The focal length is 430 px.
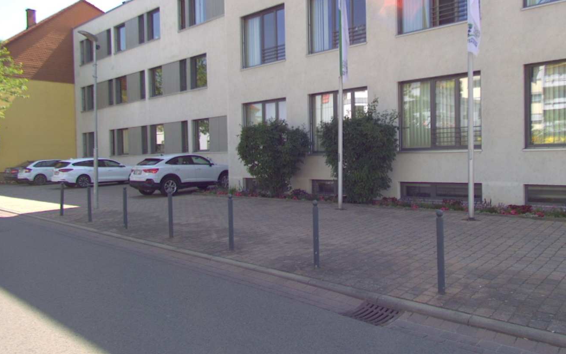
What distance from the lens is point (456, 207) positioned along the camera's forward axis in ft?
32.8

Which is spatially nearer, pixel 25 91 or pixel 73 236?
pixel 73 236

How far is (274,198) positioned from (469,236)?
739 cm

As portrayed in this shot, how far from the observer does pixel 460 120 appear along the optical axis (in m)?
11.1

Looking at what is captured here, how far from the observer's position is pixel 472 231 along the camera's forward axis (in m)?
7.95

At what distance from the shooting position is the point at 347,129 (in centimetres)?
1097

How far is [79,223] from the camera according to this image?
421 inches

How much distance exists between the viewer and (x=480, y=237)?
717 centimetres

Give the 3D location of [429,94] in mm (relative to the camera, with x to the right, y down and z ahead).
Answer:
(4147, -2260, 11889)

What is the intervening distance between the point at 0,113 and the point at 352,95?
2687 centimetres

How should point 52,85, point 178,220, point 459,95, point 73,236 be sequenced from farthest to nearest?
1. point 52,85
2. point 459,95
3. point 178,220
4. point 73,236

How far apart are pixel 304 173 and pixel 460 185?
17.3ft

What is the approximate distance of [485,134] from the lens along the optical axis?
34.2ft

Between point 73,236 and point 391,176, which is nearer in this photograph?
point 73,236

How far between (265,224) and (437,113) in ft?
19.2

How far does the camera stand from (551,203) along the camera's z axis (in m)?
9.65

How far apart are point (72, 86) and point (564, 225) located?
3378 centimetres

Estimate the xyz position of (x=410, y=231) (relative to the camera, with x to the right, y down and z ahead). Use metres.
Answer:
(2.43, 1.00, 8.09)

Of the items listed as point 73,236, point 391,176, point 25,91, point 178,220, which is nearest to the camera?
point 73,236

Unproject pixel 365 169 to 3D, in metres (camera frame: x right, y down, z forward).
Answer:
(2.16, -0.19, 11.03)

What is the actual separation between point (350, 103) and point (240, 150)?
382cm

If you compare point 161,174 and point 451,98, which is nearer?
point 451,98

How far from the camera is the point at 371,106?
40.0ft
